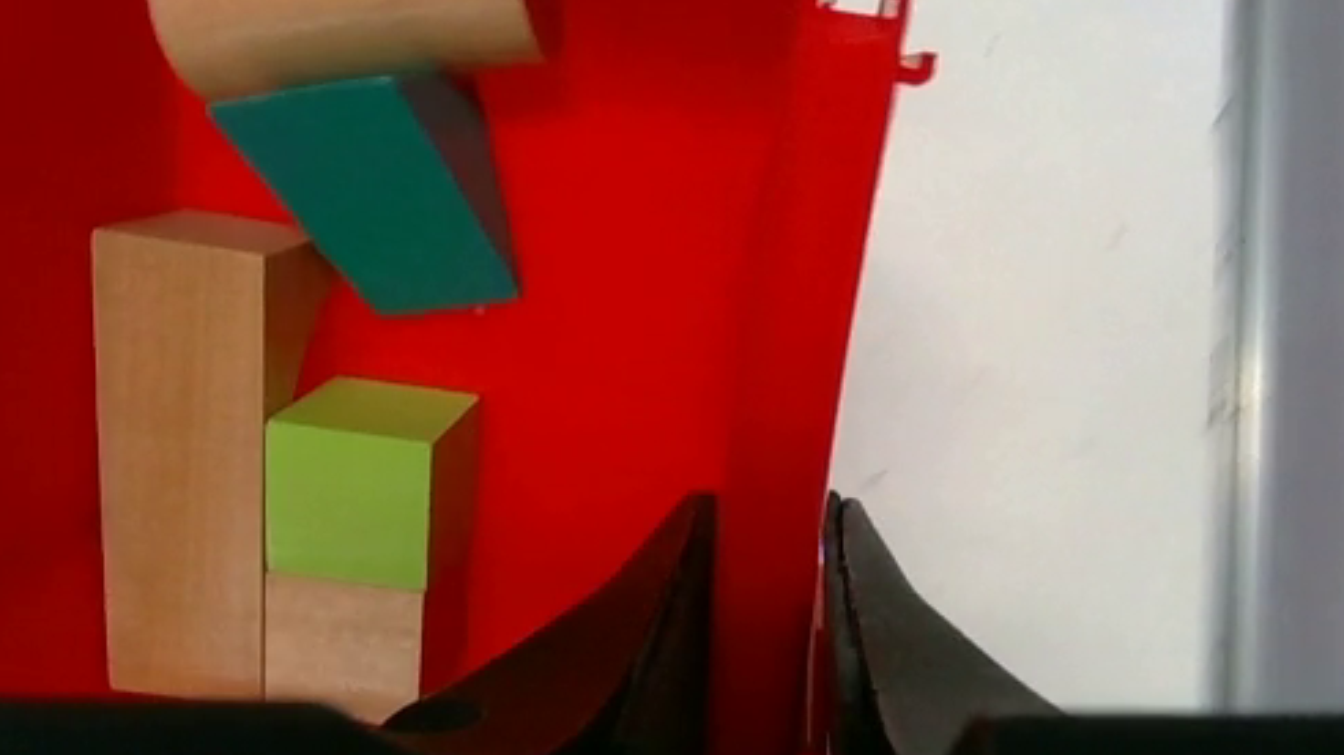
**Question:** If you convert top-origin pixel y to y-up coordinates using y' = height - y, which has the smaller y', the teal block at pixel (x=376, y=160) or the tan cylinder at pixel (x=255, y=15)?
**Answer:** the teal block

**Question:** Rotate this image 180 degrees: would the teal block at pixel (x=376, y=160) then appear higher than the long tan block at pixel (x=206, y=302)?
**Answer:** no

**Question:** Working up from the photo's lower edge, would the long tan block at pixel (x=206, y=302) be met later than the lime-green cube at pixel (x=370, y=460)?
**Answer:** yes

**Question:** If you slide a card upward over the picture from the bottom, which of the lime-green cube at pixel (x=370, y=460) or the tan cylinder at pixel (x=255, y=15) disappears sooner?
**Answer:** the lime-green cube

